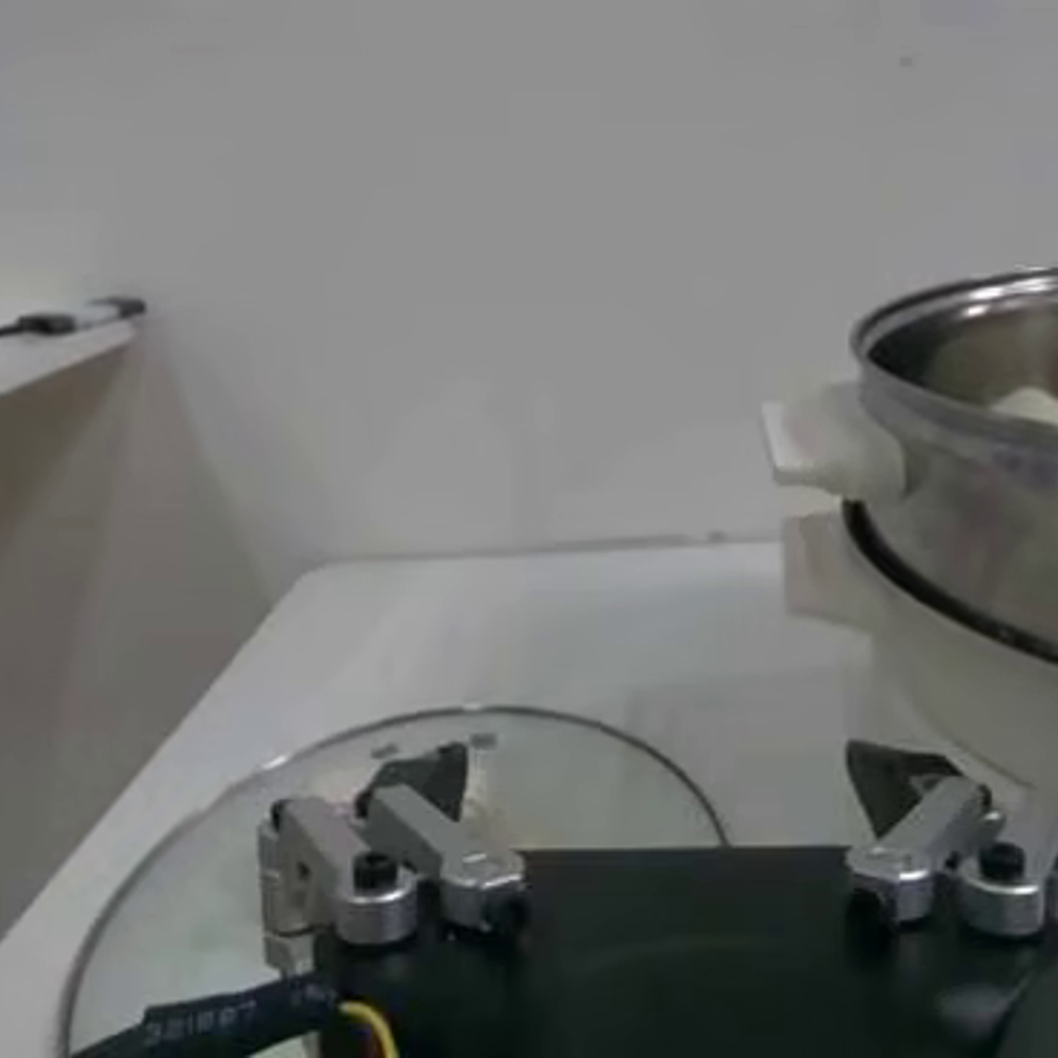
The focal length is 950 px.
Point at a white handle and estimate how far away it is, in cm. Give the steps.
Position in the image: (835, 452)
Endpoints: (768, 457), (893, 438)
Size in the image = √((893 - 768)² + (457 - 438)²) = 126 px
True size ≈ 4.4 cm
Distance = focal length · true size / size in the image = 950 · 4.4 / 126 = 33.2 cm
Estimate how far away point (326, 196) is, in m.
0.653
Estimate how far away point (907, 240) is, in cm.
63.3
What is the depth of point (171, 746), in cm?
54.8
